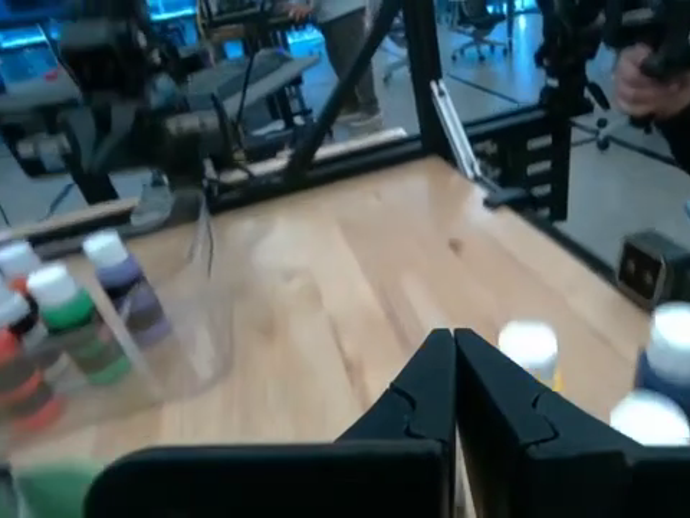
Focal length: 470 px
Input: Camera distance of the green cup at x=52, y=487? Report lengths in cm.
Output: 17.0 cm.
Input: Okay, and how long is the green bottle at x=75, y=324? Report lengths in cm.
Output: 9.9 cm.
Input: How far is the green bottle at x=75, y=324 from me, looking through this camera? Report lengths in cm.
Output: 34.3 cm.
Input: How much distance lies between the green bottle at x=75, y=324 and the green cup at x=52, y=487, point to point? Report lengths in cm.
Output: 21.1 cm.
